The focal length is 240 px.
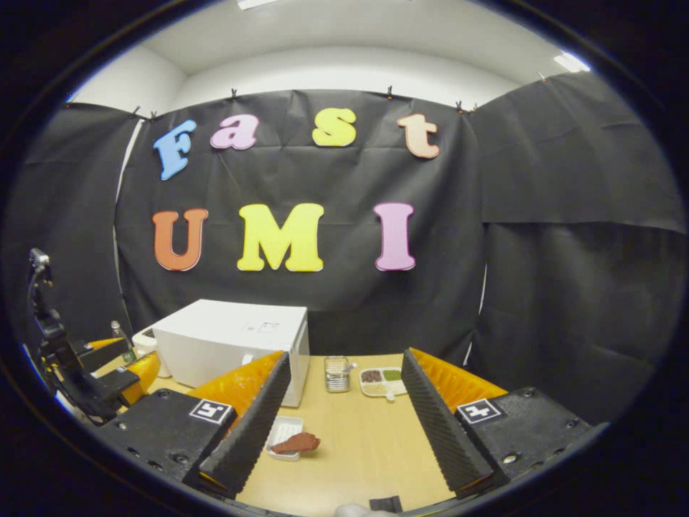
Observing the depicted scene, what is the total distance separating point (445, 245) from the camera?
92.2 cm

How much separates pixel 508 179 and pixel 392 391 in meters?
0.979

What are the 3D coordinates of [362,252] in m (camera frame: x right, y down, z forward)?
(0.073, -0.027, 0.910)

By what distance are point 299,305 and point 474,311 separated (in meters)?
0.811

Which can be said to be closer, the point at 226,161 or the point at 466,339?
the point at 226,161

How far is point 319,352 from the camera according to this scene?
92.4 cm

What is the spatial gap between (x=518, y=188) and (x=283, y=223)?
972 millimetres

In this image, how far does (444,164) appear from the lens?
87.6cm

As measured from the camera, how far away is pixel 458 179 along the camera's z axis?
35.53 inches

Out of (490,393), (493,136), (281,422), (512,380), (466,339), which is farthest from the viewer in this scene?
(466,339)

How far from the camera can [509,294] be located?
75.8 centimetres

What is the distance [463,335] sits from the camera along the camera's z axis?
0.953 m

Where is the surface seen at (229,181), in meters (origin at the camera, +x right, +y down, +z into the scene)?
(-0.498, -0.384, 0.858)

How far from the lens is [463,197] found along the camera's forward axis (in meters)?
0.903

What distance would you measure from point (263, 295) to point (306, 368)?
393 millimetres

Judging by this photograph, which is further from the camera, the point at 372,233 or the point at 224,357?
the point at 372,233

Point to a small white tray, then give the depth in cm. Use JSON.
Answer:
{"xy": [284, 434], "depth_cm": 36.3}

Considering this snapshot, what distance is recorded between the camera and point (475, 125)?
2.701ft
